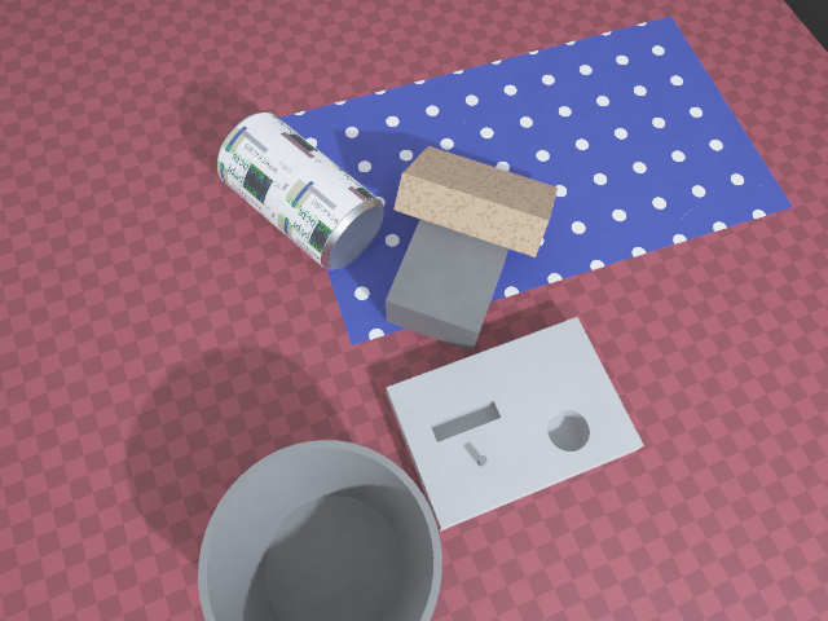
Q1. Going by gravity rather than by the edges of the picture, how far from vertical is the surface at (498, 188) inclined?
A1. 54°

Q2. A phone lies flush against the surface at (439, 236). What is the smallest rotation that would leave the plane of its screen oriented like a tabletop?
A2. 0°

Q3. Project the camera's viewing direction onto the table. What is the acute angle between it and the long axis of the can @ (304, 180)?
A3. 51°

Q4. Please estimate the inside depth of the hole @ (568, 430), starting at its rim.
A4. 1.8 centimeters

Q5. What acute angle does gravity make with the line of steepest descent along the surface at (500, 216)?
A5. 36°

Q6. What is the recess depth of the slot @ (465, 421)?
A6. 1.3 centimeters

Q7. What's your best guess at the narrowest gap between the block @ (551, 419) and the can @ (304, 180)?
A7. 10.0 centimeters

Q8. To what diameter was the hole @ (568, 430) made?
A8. 2.9 centimeters

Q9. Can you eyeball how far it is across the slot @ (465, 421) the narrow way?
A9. 1.3 centimeters

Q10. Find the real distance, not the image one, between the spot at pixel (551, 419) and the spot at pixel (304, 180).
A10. 24.8 centimeters

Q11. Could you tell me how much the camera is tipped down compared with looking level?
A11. 68°

